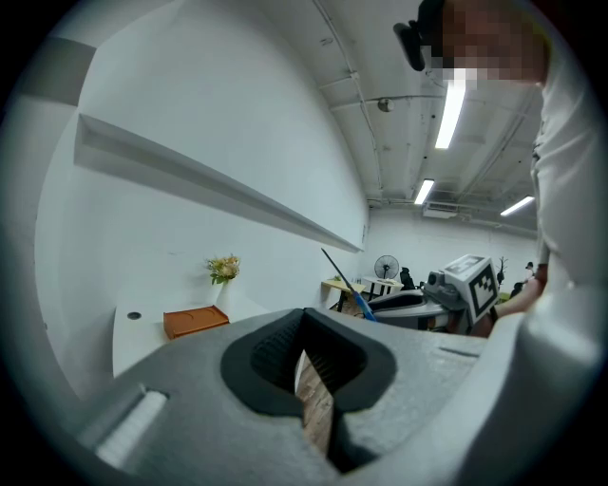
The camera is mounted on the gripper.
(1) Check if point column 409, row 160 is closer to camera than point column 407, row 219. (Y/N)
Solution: Y
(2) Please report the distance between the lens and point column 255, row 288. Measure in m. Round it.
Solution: Point column 255, row 288 lies at roughly 1.1 metres from the camera.
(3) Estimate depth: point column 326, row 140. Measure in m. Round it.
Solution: In camera coordinates, point column 326, row 140 has a depth of 1.5 metres.
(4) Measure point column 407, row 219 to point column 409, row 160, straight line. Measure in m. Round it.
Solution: Point column 407, row 219 and point column 409, row 160 sit about 2.2 metres from each other.
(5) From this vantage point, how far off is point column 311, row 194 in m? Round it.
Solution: The distance from the camera to point column 311, row 194 is 1.3 metres.
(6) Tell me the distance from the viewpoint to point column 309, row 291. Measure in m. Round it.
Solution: Point column 309, row 291 is at a depth of 1.9 metres.
